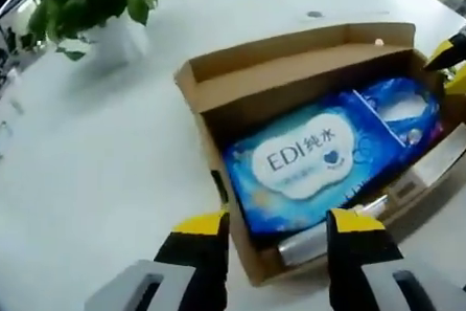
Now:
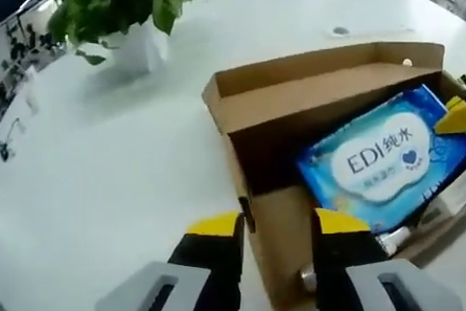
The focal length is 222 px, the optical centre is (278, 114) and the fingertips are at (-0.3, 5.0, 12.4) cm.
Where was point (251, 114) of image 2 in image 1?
[223, 95]
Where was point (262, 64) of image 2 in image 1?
[235, 48]
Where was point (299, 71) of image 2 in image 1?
[271, 54]
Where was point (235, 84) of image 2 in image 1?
[209, 68]
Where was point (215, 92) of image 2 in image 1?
[190, 77]
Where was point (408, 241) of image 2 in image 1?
[385, 213]
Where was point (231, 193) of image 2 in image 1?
[204, 167]
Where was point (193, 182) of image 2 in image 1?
[173, 165]
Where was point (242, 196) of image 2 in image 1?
[215, 169]
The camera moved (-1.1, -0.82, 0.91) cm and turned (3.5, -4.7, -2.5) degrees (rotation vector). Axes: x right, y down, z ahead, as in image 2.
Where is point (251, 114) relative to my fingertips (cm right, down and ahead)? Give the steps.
In image 1: (223, 95)
Lens distortion: small
With the camera's turn undone = (223, 95) rotated by (-3.5, 4.7, 2.5) degrees = (243, 107)
Disparity in x = 243 - 251 = -8 px, too small to triangulate
Depth by eye: about 22.4 cm
Right of the camera = (x - centre x) * depth / focal length = (251 - 278) * 22.4 / 222 = -2.7 cm
Down from the camera = (y - centre y) * depth / focal length = (114 - 114) * 22.4 / 222 = 0.0 cm
From the fingertips = (right, down, depth) - fingertips = (-2.7, 0.0, 22.4) - (-0.3, 5.0, 12.4) = (-2.4, -5.0, 10.0) cm
Would closing now pinch that exact spot? no
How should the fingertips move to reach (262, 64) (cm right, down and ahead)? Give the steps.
In image 1: (235, 48)
Lens distortion: small
With the camera's turn undone = (235, 48) rotated by (-3.5, 4.7, 2.5) degrees = (257, 62)
Disparity in x = 257 - 262 = -5 px, too small to triangulate
Depth by eye: about 33.1 cm
Right of the camera: about -2.4 cm
Down from the camera: about -7.7 cm
From the fingertips = (right, down, depth) - fingertips = (-2.4, -7.7, 33.1) - (-0.3, 5.0, 12.4) = (-2.1, -12.7, 20.7) cm
Would closing now pinch that exact spot? no
